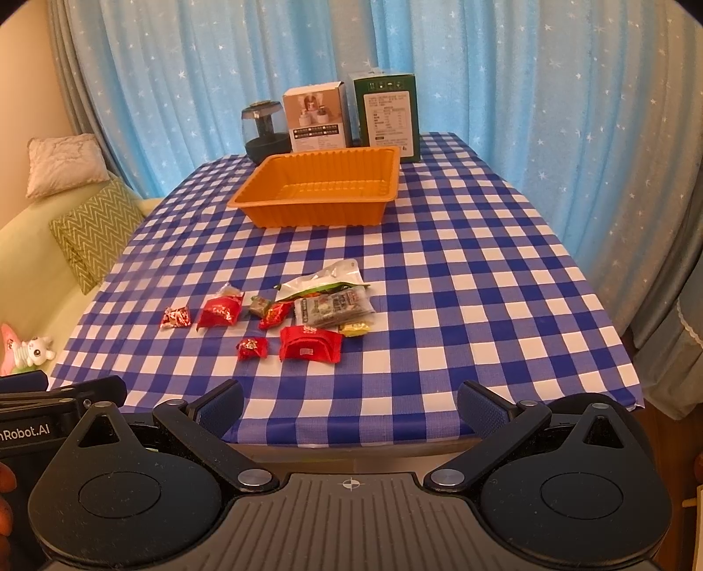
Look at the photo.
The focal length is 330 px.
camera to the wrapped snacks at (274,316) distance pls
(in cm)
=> 36.6 centimetres
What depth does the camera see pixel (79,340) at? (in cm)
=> 39.9 centimetres
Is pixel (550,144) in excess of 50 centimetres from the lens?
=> yes
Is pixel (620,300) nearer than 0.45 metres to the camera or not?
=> no
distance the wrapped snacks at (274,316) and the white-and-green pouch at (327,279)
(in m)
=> 0.078 metres
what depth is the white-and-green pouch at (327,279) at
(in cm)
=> 39.4 centimetres
